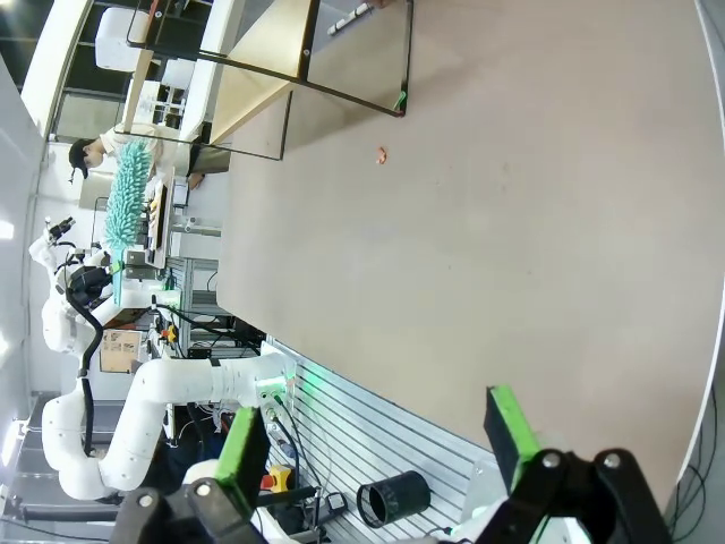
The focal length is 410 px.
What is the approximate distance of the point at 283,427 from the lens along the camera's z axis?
1.020 meters

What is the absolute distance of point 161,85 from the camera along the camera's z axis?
10.596ft

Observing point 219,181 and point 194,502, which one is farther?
point 219,181

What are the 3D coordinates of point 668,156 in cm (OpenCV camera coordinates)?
(24.5, -9.8, 25.1)

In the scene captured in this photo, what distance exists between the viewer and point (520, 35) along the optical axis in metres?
0.366

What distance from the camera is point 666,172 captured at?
25.3cm

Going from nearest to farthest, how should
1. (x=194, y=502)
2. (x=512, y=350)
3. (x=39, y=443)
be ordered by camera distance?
1. (x=194, y=502)
2. (x=512, y=350)
3. (x=39, y=443)

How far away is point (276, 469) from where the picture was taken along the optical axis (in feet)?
3.372

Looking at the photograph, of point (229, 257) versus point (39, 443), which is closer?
point (229, 257)

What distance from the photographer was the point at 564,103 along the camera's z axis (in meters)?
0.330

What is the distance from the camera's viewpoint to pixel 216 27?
184.0cm

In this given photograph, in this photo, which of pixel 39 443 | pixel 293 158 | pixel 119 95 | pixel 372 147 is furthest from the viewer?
pixel 119 95

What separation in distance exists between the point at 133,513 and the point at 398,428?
0.667 meters

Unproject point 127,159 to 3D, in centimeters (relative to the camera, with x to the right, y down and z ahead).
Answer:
(-58.9, -30.0, 87.2)

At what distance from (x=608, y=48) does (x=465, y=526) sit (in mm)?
575

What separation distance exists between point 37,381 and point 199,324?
4623mm

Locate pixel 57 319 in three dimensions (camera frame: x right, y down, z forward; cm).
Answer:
(-80.0, 10.4, 85.2)

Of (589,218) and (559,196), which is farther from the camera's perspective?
(559,196)

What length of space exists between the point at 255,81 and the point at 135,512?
594mm

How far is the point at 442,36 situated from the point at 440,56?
0.031m

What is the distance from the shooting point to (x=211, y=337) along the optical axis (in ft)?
8.926

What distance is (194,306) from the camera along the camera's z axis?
2462 millimetres

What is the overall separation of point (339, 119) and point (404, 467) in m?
0.627
